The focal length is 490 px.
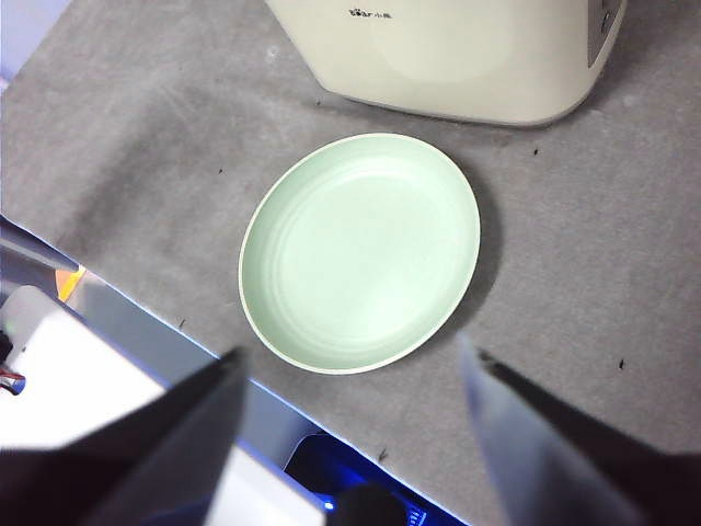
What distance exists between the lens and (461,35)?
0.303 meters

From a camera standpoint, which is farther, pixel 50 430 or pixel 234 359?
pixel 50 430

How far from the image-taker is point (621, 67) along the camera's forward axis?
0.371 meters

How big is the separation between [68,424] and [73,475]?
0.460 m

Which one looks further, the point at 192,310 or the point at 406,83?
the point at 192,310

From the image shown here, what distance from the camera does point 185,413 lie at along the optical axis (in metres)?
0.090

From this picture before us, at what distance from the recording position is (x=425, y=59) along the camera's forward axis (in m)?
0.337

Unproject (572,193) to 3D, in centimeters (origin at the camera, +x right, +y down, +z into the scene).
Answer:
(15.0, -4.8, 35.0)

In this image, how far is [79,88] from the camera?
0.653m

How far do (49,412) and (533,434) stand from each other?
1.619 ft

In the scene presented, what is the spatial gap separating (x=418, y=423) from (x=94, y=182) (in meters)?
0.458

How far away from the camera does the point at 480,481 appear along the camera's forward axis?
1.005 ft

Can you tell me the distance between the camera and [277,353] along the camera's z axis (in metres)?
0.366

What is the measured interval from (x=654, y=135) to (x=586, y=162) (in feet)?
0.153

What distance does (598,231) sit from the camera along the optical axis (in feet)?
1.094

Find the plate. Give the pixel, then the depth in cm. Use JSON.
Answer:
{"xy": [360, 250], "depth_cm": 39.2}

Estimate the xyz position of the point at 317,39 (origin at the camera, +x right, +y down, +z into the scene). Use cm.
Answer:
(-3.2, -16.7, 37.5)

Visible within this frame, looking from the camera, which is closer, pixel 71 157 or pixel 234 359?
pixel 234 359
